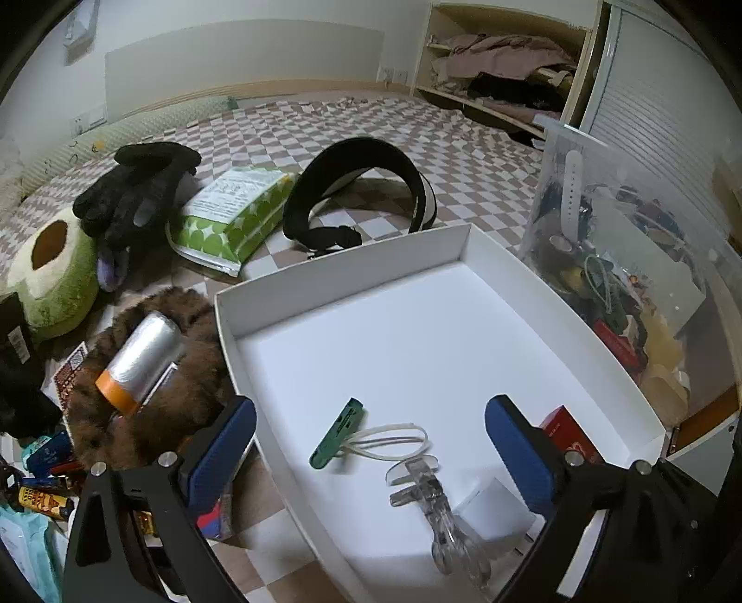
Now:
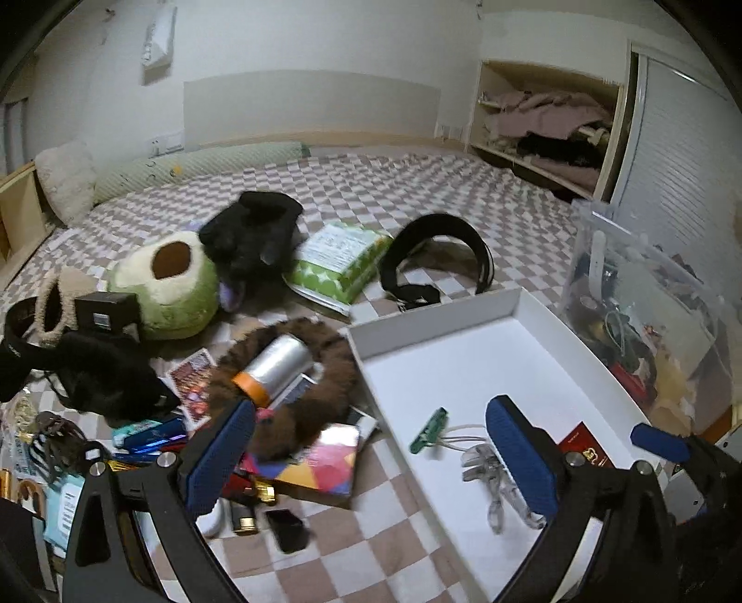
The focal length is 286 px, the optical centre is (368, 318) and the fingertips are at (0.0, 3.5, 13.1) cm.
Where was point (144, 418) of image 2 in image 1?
[40, 434]
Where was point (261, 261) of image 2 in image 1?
[133, 225]
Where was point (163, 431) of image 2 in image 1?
[53, 448]
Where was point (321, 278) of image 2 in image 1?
[205, 233]
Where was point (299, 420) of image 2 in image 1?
[143, 437]
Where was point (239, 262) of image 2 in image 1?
[114, 230]
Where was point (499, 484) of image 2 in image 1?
[440, 519]
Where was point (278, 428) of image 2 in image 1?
[120, 450]
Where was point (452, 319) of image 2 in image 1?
[376, 268]
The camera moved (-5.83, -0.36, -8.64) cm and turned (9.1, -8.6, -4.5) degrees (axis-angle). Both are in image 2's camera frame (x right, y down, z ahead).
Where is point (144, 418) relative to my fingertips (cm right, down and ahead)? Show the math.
Match in image 1: (40, 434)
Lens distortion: too large to triangulate
Depth by eye ~ 22.0 cm
Right of the camera ~ -23.7 cm
Down from the camera ~ 10.7 cm
Offset = (right, down, depth) - fingertips = (-23.7, 10.7, 22.0) - (0.0, 3.5, 13.1) = (-23.7, 7.2, 8.9) cm
If I closed now, would that point be between the fingertips? no
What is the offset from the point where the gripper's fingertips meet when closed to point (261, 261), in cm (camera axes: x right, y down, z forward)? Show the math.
Match in image 1: (133, 225)
Lens distortion: too large to triangulate
Depth by eye ~ 32.8 cm
Right of the camera ~ -13.1 cm
Down from the camera ~ -6.9 cm
Offset = (right, down, depth) - fingertips = (-13.1, -6.9, 32.8) - (0.0, 3.5, 13.1) = (-13.1, -10.4, 19.7) cm
If I closed now, would that point be between the fingertips? no
